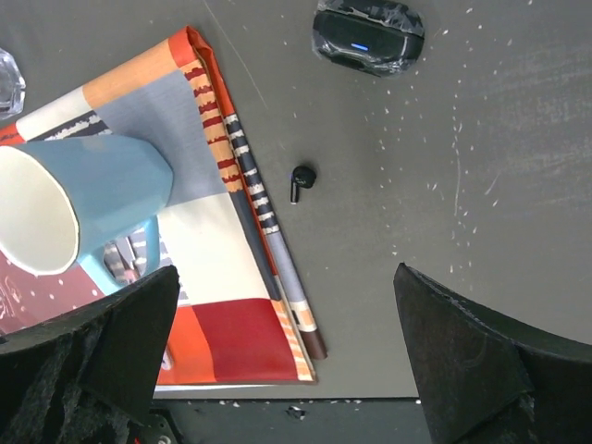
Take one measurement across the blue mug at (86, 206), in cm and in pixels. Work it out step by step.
True span: about 9.0 cm
Edge pixels: (86, 137), (86, 272)
Span in the image = 272 - 137 = 135 px
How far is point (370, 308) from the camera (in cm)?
29.3
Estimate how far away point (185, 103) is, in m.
0.270
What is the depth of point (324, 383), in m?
0.333
